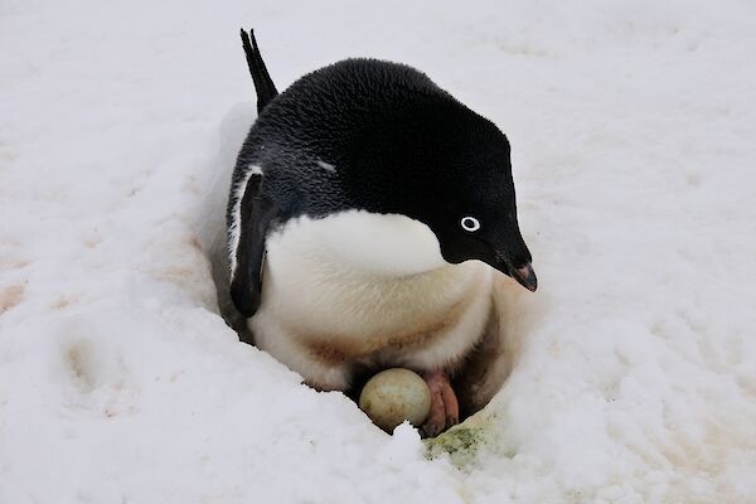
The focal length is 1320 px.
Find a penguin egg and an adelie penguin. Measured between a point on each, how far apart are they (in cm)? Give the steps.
Penguin egg: at (396, 398), depth ≈ 114.7 cm
Adelie penguin: at (372, 227), depth ≈ 107.9 cm
Difference across the image ≈ 14.9 cm
Depth difference = 114.7 - 107.9 = 6.8 cm
Distance = √(difference across the image² + depth difference²) = √(14.9² + 6.8²) = 16.4 cm
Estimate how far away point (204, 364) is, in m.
1.01
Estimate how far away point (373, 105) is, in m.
1.09
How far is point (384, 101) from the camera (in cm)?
108.6
